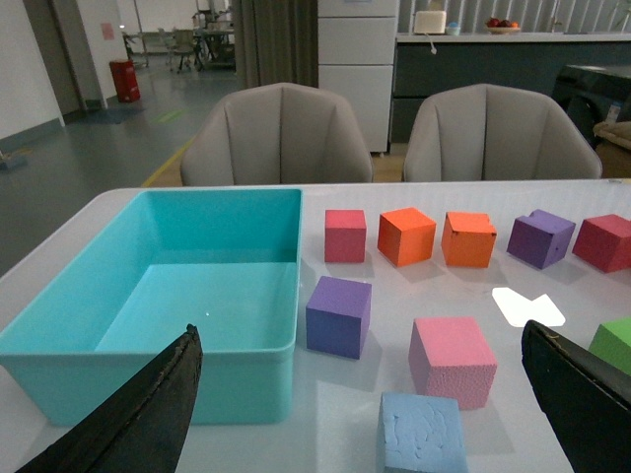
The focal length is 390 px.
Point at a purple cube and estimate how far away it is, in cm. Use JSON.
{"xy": [542, 236], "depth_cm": 54.1}
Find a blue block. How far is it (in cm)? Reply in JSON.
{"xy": [419, 436], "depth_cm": 27.9}
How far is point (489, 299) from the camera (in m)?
0.506
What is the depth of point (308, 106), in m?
0.986
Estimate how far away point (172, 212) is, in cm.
58.1
